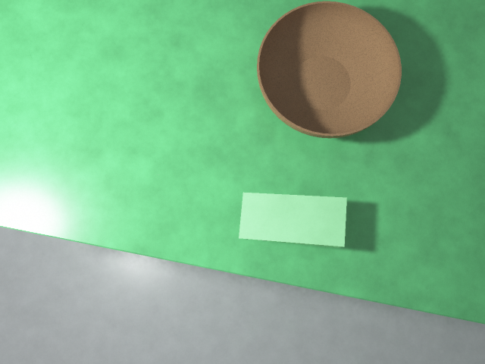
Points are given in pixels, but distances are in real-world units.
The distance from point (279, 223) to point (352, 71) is 31 centimeters.
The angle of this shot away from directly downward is 11°.
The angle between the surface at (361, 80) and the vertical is 68°.
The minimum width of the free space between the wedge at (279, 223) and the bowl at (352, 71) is 10 centimeters.
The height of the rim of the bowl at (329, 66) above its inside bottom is 7 centimeters.
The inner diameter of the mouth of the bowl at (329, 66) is 24 centimeters.
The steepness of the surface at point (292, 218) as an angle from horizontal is 15°.
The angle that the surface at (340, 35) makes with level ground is 32°.
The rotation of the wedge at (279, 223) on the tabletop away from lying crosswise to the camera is 5°.
